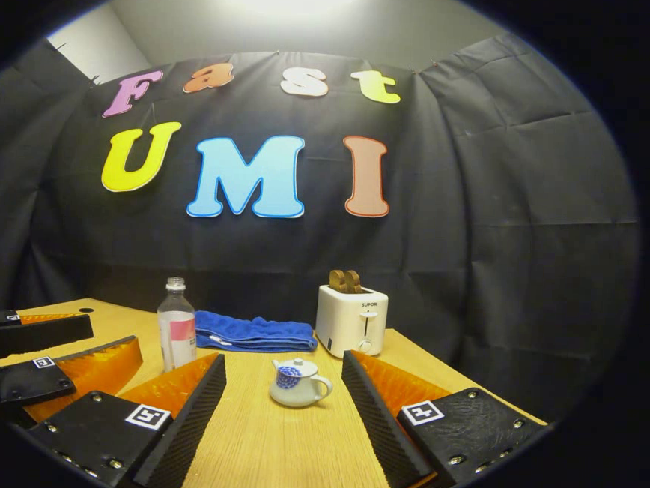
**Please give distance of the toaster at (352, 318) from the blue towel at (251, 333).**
~24.5 cm

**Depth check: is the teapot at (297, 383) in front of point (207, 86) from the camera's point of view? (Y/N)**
Y

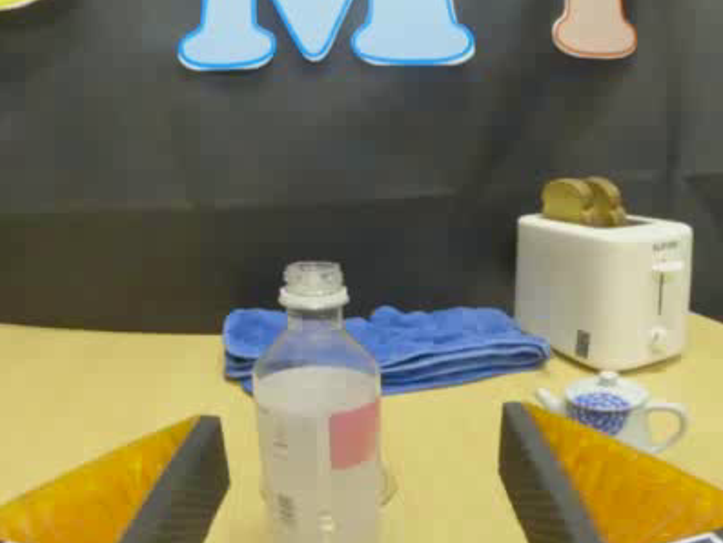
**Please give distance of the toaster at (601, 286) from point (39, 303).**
~71.2 cm

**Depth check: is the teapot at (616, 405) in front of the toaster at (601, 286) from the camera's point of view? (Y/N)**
Y

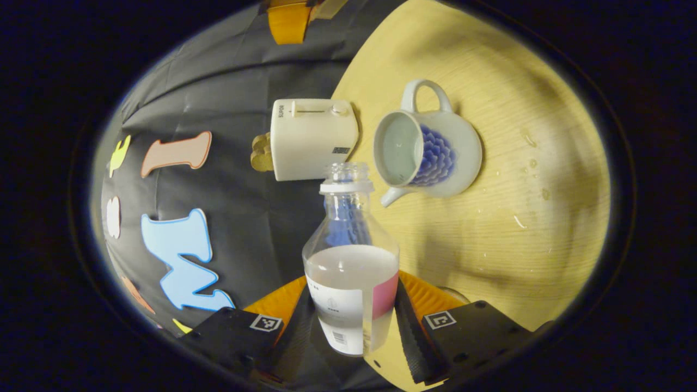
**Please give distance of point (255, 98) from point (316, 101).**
~33.1 cm

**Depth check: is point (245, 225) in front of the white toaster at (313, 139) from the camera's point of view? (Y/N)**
N

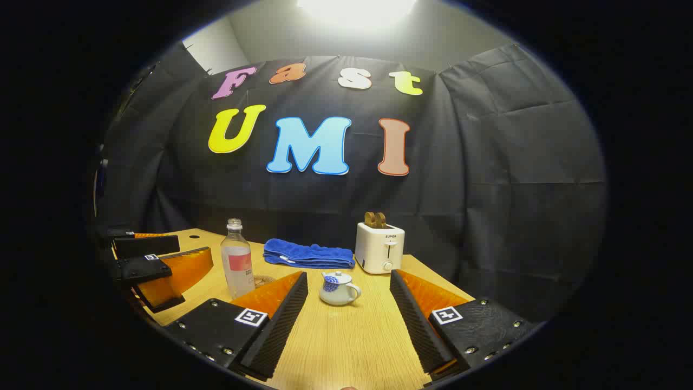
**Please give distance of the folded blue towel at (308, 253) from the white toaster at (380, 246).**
~25.3 cm

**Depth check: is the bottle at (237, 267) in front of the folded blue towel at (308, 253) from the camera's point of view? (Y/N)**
Y

